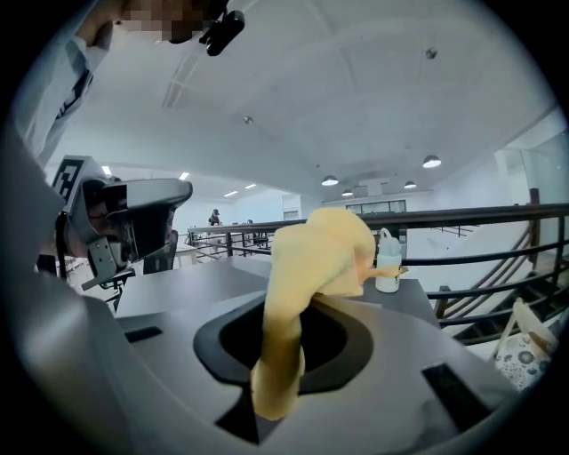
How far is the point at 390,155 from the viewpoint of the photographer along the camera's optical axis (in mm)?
3964

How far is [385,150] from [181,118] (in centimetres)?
598.4

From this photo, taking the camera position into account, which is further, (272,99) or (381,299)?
(272,99)

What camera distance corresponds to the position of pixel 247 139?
314.8cm

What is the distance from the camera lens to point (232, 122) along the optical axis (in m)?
2.70

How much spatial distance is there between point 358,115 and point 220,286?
165.20 inches

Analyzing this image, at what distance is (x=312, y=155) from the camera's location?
4495 millimetres

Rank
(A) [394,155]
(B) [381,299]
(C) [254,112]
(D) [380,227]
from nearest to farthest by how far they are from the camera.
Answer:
(B) [381,299]
(D) [380,227]
(C) [254,112]
(A) [394,155]

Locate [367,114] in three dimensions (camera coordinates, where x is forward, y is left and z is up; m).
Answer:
(2.441, -2.037, 2.733)

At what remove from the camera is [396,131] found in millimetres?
2730

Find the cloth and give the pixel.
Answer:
[311,275]

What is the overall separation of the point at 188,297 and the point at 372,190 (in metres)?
6.81

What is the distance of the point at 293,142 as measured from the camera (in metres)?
3.83

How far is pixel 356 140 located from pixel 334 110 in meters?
1.48

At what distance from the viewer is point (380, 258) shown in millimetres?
395

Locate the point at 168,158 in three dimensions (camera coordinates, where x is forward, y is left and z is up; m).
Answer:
(2.059, 2.397, 1.349)

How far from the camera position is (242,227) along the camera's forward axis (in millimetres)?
1157

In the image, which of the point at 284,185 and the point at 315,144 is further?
the point at 284,185
